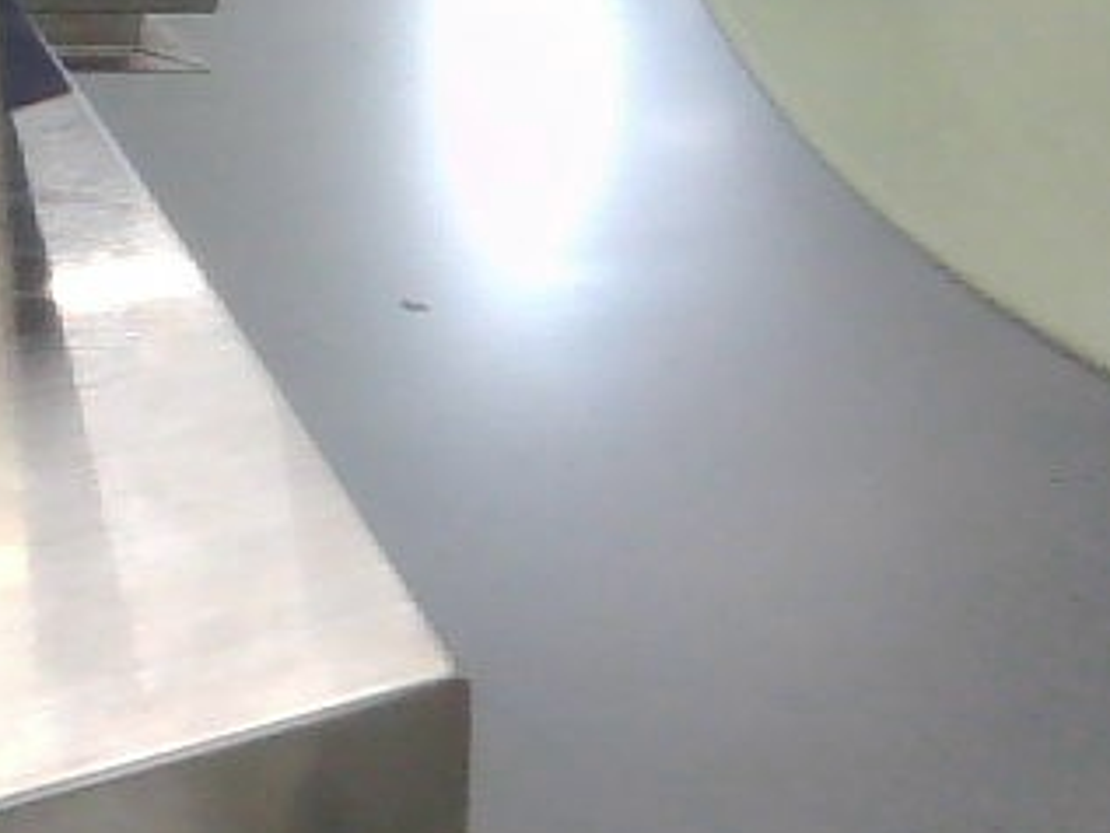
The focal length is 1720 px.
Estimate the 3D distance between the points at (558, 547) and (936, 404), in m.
0.523
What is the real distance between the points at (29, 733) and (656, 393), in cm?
168.6
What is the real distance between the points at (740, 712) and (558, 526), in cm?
29.0
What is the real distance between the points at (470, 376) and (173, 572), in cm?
163.1
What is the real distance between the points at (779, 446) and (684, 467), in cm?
10.4
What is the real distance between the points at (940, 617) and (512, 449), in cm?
47.7
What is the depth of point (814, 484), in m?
1.716
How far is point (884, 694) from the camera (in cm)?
144.2
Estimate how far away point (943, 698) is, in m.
1.441
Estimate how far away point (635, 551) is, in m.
1.633
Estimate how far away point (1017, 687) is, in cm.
143.0
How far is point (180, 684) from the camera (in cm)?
29.8
